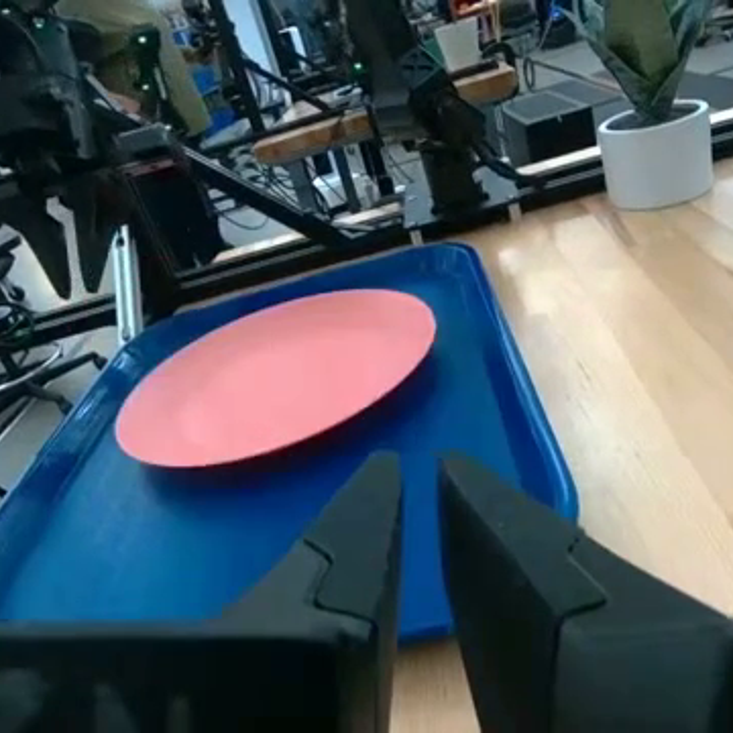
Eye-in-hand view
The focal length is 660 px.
Which direction, left or right, aligns the end effector with the plate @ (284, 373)? Reply in plain English. For the plate, it's left.
Does the TCP fall short of the plate after 0.24 m along its heading? yes
